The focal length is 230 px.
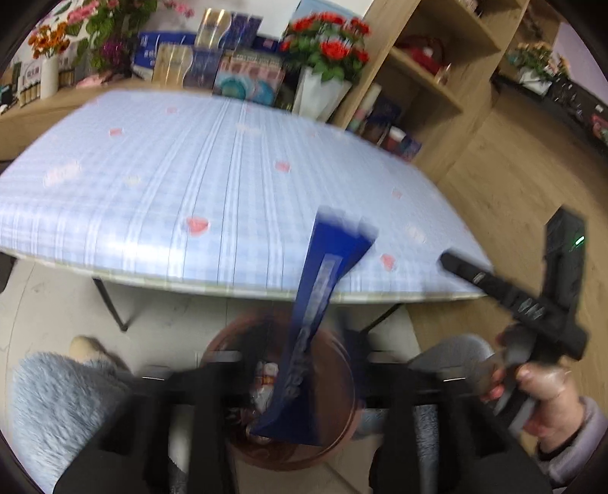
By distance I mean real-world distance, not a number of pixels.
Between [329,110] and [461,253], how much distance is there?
0.59 m

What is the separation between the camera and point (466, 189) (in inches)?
29.96

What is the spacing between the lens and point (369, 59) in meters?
0.54

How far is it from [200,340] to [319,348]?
37.5 centimetres

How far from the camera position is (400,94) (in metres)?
0.87

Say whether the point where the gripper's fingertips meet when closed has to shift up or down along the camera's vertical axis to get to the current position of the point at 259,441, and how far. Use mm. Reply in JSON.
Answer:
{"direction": "down", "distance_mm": 336}

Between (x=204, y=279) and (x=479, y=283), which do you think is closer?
(x=479, y=283)

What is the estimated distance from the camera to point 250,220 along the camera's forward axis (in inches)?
10.28

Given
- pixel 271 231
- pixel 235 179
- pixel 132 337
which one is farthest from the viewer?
pixel 132 337

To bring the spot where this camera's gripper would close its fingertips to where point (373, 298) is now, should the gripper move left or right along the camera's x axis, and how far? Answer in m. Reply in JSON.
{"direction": "right", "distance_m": 0.094}

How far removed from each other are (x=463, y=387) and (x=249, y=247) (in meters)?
0.22

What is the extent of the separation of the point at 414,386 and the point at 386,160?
29.46 inches

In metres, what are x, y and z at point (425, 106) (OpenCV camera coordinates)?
(0.572, -0.677, 0.817)

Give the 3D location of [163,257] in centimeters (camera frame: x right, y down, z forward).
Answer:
(-13.3, 0.5, 19.7)

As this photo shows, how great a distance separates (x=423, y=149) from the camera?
2.796ft

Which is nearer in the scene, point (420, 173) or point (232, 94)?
point (232, 94)

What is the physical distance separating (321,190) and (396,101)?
93.1 cm

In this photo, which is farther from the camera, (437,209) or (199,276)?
(437,209)

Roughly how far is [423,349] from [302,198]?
88.8 cm

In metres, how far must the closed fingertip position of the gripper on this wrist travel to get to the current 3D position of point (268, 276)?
0.11

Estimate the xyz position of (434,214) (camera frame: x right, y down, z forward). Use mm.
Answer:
(356, -104, 554)

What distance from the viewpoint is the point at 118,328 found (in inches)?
19.29

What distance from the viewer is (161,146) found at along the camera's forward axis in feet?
0.95

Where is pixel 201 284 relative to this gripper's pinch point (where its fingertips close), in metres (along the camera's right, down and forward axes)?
(-0.098, -0.004, 0.082)

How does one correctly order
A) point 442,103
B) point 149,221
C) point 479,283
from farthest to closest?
1. point 442,103
2. point 149,221
3. point 479,283

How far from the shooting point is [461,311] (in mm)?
727

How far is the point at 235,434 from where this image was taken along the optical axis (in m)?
0.34
